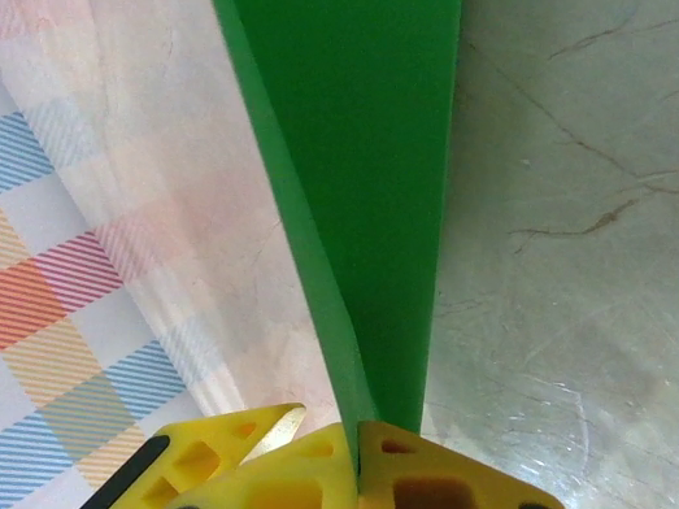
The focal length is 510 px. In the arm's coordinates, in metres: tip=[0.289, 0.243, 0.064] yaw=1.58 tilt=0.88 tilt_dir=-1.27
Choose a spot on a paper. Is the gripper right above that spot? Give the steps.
Paper: pixel (356, 140)
Going straight down, the gripper lands at: (531, 309)
Gap right in the image ≈ -0.035 m
Gap up in the image ≈ 0.039 m
Image right, in the arm's axes = (cos(yaw), sin(yaw)) = (cos(1.58), sin(1.58)) = (-0.009, 1.000)
Image up, in the arm's axes = (-sin(yaw), cos(yaw)) = (-1.000, -0.009)
Move = gap right · image right + gap up · image up = -0.035 · (-0.009, 1.000) + 0.039 · (-1.000, -0.009) = (-0.039, -0.035) m
New position = tip + move = (0.289, 0.243) + (-0.039, -0.035) = (0.250, 0.208) m
Distance to move = √((-0.039)² + (-0.035)²) = 0.052 m
Lined up (within 0.02 m)? 0.052 ≥ 0.02, so no
